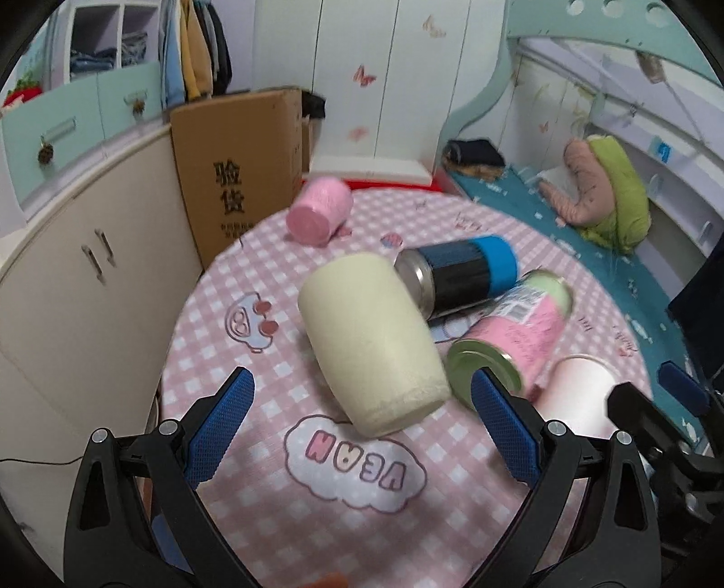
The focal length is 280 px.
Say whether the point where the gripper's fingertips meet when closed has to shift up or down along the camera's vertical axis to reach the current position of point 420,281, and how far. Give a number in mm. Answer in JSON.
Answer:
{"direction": "up", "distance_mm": 43}

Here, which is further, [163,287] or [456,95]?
[456,95]

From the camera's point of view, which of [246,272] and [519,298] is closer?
[519,298]

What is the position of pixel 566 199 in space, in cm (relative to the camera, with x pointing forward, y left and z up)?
(112.7, -108.2, 48.9)

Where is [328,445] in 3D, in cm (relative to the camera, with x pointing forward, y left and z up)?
(16.2, 2.2, -10.1)

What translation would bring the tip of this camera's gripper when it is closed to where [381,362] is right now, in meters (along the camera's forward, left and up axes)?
(0.010, -0.010, -0.002)

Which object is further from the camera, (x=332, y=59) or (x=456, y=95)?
(x=456, y=95)

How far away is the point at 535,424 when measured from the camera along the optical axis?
0.224ft

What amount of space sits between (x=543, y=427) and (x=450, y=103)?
5.597 feet

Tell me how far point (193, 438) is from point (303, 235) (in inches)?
10.43

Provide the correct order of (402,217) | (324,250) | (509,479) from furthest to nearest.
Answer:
(402,217)
(324,250)
(509,479)

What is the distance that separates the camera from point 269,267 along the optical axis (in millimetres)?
281

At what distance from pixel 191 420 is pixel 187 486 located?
0.099ft

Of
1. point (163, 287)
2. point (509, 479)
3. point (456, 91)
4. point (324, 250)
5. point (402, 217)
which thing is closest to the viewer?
point (509, 479)

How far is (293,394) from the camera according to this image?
0.19 m

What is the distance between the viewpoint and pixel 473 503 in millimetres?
134

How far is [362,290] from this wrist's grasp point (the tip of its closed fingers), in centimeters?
5.0

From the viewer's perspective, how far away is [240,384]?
99 mm

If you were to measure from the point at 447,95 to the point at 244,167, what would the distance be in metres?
1.19

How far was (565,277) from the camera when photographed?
0.32 meters

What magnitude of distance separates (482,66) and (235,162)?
4.682 ft

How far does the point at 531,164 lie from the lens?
4.970 feet

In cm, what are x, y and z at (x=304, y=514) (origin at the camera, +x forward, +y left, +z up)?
(12.6, 3.5, -13.5)

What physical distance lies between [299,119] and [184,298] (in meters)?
0.85

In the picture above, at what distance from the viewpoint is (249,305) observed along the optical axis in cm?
24.1

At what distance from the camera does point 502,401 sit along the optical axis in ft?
0.27

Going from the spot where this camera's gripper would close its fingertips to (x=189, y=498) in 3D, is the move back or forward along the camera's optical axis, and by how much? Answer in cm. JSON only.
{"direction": "back", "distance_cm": 9.0}
